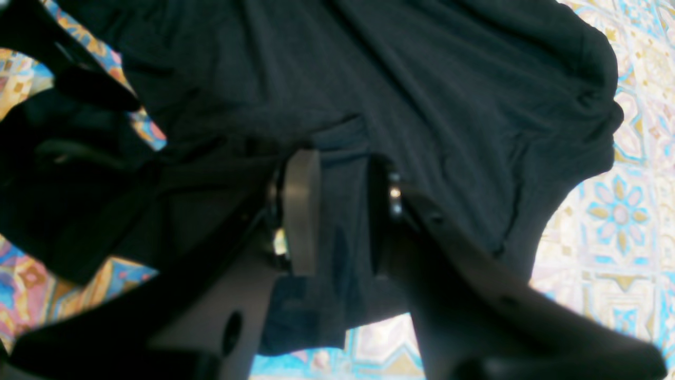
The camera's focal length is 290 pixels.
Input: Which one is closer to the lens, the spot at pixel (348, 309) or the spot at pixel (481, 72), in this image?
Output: the spot at pixel (348, 309)
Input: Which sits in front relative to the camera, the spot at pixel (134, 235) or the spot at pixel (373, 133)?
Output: the spot at pixel (134, 235)
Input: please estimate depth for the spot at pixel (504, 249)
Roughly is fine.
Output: around 213 millimeters
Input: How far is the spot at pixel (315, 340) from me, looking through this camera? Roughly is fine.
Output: around 183 millimeters
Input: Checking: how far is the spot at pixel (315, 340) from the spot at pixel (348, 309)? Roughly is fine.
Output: around 28 millimeters
